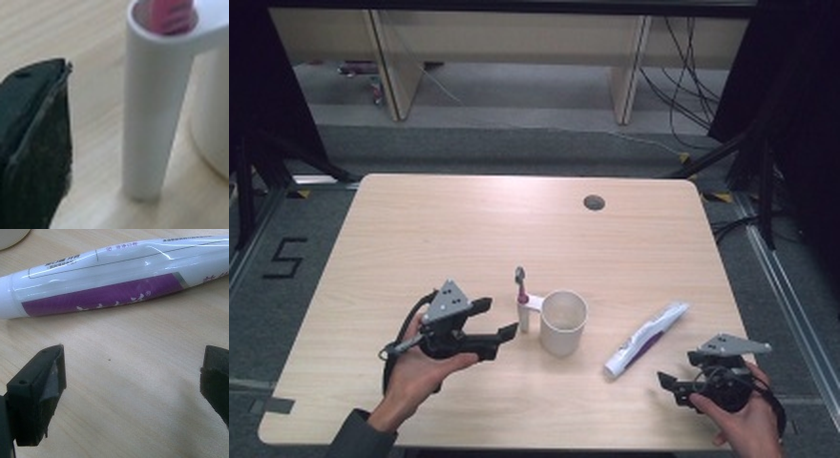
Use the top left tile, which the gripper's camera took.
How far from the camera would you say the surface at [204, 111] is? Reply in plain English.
The surface at [204, 111] has a depth from the camera of 8.4 in.
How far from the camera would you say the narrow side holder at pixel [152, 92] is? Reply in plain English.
The narrow side holder at pixel [152, 92] has a depth from the camera of 6.4 in.
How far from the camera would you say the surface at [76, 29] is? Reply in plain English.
The surface at [76, 29] has a depth from the camera of 11.2 in.
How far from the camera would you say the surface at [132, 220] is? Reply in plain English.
The surface at [132, 220] has a depth from the camera of 8.5 in.
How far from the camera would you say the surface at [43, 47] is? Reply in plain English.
The surface at [43, 47] has a depth from the camera of 10.8 in.
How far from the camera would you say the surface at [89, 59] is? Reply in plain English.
The surface at [89, 59] has a depth from the camera of 10.7 in.
